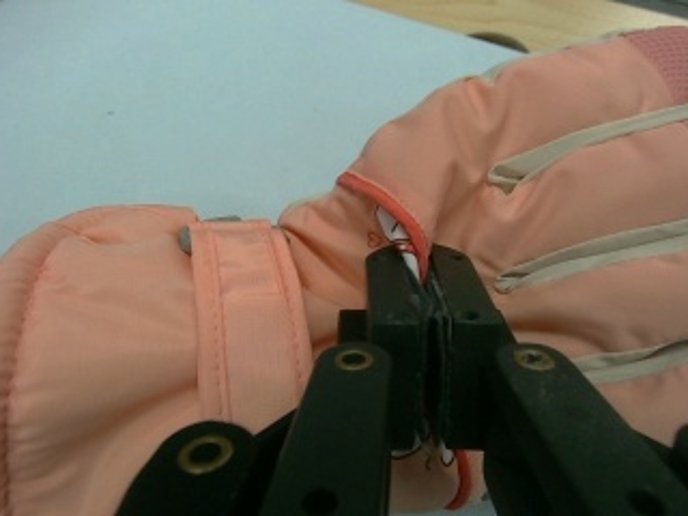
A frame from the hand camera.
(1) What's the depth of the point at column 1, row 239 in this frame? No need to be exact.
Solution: 213 mm
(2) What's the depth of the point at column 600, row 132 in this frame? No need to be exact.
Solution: 125 mm
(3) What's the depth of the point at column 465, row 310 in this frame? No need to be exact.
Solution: 80 mm
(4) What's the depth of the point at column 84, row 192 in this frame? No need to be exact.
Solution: 222 mm
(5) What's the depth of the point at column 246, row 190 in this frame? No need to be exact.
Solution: 215 mm
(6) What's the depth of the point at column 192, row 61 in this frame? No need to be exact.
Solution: 263 mm
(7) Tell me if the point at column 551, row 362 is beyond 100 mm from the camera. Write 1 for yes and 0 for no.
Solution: 0
